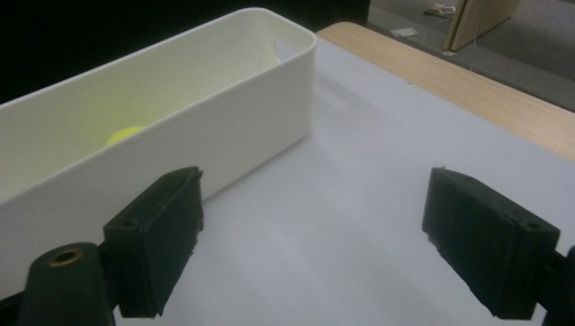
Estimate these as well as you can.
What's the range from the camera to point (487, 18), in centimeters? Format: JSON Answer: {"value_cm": 157}
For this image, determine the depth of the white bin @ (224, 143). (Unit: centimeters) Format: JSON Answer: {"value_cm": 22}
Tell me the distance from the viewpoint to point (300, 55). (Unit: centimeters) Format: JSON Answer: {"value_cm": 21}
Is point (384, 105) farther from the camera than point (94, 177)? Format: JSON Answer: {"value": true}
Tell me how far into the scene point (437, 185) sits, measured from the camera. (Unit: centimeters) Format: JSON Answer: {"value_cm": 9}
